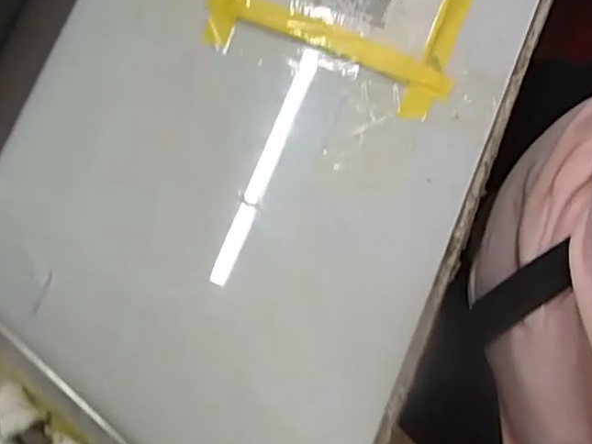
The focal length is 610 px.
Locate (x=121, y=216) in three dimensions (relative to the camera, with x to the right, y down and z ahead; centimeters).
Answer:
(-9.5, -0.4, 33.3)

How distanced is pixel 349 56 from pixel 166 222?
0.138 metres

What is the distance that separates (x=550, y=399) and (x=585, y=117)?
0.183 m

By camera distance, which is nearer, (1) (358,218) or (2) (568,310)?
(1) (358,218)

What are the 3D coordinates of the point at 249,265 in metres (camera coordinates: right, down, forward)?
(-0.026, 0.023, 0.343)

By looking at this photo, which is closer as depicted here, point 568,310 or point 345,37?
point 345,37

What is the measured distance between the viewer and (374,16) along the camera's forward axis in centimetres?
34.0

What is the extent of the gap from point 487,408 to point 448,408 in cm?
3.3

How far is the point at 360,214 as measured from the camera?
341 millimetres

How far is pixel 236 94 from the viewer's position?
345mm

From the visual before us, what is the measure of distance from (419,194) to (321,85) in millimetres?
82

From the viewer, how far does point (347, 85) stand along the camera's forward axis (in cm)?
34.0

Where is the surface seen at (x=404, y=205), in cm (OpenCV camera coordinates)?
(6.0, -1.0, 33.7)

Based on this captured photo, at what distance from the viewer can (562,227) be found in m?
0.376

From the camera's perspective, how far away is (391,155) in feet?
1.103

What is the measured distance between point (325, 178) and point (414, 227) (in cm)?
5.6

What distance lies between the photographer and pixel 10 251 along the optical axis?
0.325 m

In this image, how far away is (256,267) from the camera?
1.126 ft

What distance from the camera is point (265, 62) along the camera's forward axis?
343 millimetres

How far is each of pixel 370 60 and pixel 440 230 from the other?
10.3 centimetres
